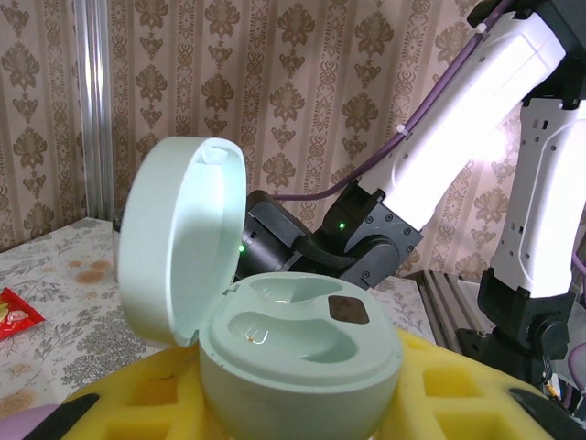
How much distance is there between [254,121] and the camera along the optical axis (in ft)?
2.320

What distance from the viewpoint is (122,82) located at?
2.386ft

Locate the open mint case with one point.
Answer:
[302, 353]

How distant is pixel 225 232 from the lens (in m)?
0.099

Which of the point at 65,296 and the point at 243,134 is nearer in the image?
the point at 65,296

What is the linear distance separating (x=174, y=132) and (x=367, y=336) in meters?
0.753

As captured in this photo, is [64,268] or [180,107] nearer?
[64,268]

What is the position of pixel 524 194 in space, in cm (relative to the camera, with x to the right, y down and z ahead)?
(22.9, -2.6, 35.5)

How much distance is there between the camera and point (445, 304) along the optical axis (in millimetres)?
613

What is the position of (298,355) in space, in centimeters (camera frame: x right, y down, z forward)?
(0.0, 2.5, 6.7)

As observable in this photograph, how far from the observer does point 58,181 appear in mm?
697

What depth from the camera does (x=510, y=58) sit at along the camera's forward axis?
0.270 metres

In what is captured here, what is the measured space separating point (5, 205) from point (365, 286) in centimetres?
63.3

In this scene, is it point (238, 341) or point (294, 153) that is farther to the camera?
point (294, 153)

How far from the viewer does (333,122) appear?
26.89 inches

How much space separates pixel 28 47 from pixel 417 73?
0.665 metres

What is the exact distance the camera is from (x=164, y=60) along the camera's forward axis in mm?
699

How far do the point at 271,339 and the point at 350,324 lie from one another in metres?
0.016
